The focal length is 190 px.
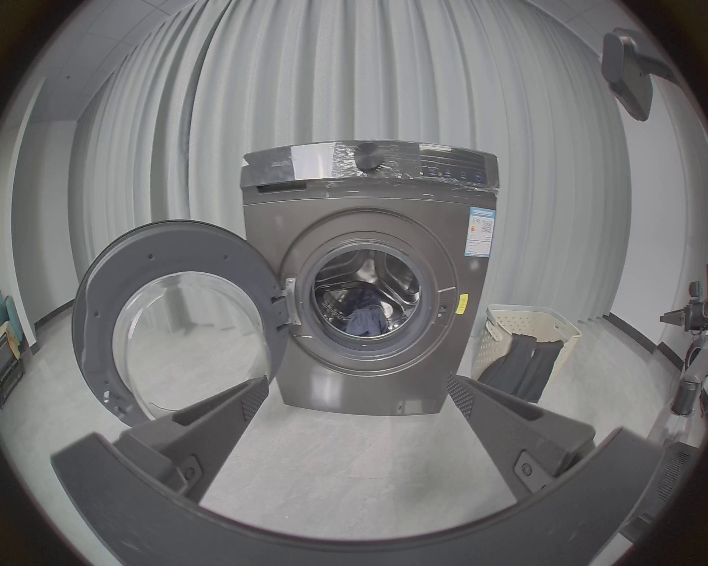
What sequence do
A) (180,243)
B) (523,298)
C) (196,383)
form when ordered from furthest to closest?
1. (523,298)
2. (196,383)
3. (180,243)

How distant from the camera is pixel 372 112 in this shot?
0.69 metres

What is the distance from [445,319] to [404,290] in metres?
0.31

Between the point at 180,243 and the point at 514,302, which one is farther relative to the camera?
the point at 514,302

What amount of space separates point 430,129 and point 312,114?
568mm

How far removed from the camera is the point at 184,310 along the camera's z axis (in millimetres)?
1048

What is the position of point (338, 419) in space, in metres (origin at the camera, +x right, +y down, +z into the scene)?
(-0.056, 0.509, 0.607)

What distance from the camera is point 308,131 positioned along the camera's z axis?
29.94 inches

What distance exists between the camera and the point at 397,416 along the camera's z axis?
0.61 metres

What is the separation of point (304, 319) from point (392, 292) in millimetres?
395

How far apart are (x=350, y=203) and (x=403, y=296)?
1.620 feet

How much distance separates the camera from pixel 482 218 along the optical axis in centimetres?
36.5

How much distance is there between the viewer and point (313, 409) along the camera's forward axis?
625mm

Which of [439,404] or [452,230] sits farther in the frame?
[439,404]

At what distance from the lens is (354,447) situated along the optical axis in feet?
1.65

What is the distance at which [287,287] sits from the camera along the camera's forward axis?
465mm

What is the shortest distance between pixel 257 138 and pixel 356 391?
46.27 inches

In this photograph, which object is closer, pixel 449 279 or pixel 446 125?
pixel 449 279

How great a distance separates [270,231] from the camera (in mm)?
418

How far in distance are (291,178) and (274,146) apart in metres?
0.65

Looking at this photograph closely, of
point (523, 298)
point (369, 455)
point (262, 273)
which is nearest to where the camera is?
point (262, 273)

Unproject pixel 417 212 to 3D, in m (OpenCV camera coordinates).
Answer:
(0.134, -0.145, 0.376)

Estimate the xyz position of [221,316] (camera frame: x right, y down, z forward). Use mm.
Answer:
(-828, 222, 1037)
